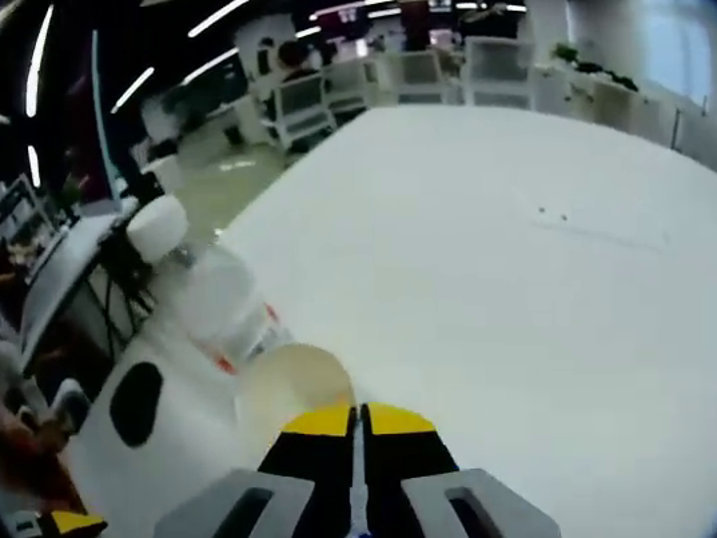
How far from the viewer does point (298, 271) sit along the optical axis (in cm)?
32.5

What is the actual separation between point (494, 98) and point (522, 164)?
4.713 ft

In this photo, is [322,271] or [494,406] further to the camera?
[322,271]

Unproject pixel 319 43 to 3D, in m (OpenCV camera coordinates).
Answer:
(-0.424, -2.632, 2.500)

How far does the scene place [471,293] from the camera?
25.3 centimetres

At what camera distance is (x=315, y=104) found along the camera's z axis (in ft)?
6.494

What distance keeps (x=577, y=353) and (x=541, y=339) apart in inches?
1.50

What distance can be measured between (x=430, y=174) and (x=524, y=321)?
0.956ft

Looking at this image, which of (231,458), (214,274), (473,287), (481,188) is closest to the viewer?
(214,274)

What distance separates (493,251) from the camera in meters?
0.283

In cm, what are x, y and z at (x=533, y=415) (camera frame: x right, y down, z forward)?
(13.0, 10.7, 15.9)

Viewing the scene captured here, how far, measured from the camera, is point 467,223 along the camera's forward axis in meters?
0.325

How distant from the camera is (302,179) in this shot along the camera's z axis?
51.1 cm

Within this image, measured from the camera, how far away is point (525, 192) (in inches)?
13.74

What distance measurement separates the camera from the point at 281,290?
1.011 feet

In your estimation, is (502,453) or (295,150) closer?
(502,453)

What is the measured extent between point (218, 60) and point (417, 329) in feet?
14.982

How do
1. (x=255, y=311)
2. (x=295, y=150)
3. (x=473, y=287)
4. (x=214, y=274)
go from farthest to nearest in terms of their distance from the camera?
(x=295, y=150), (x=473, y=287), (x=255, y=311), (x=214, y=274)

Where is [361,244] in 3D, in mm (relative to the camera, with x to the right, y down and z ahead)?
(3, -29, 336)

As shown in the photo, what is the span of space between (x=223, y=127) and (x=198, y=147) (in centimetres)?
48.2

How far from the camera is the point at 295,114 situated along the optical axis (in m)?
1.924

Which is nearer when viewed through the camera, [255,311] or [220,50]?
[255,311]

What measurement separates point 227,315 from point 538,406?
22.0cm
